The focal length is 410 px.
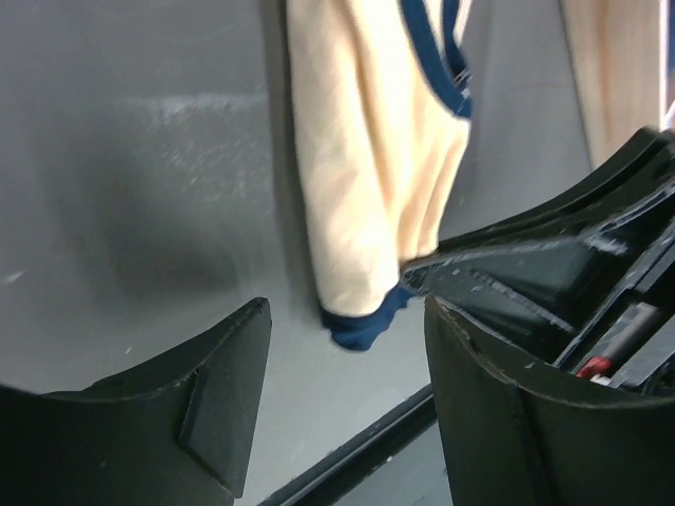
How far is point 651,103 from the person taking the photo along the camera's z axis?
0.261 metres

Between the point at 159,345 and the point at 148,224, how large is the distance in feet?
0.141

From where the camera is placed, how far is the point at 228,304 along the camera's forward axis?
0.153 m

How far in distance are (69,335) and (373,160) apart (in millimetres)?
113

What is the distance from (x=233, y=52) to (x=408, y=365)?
0.641 ft

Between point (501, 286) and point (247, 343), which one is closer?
point (247, 343)

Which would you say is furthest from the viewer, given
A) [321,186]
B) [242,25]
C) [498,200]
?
[498,200]

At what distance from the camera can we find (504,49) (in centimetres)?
21.9

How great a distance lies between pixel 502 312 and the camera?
0.190m

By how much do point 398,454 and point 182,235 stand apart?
216mm

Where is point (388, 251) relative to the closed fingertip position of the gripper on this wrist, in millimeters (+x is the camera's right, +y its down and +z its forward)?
(18, -20, 20)

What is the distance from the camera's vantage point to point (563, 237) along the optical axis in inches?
6.28

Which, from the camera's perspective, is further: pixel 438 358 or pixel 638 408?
pixel 438 358

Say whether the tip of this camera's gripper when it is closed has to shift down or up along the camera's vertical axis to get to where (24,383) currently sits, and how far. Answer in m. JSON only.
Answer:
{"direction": "down", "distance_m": 0.018}

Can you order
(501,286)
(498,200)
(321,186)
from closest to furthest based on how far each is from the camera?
(321,186), (501,286), (498,200)

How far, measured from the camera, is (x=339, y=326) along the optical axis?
17.9cm

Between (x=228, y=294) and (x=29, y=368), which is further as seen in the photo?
(x=228, y=294)

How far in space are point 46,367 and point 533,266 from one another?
17.9 centimetres

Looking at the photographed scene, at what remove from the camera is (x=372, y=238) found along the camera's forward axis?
0.161 m

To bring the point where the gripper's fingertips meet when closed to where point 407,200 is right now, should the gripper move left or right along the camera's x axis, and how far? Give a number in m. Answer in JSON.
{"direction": "right", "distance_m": 0.026}

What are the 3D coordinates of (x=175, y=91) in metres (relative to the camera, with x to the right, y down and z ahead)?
(-0.049, -0.047, 0.119)

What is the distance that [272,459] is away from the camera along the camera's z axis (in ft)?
0.639

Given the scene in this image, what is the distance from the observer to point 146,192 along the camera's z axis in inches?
4.80

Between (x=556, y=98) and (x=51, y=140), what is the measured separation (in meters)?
0.286

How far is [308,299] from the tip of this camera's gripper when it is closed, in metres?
0.034

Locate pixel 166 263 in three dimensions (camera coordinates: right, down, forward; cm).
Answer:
(-5.7, 0.3, 13.3)

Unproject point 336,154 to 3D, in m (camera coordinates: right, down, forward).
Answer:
(-0.002, -0.034, 0.142)
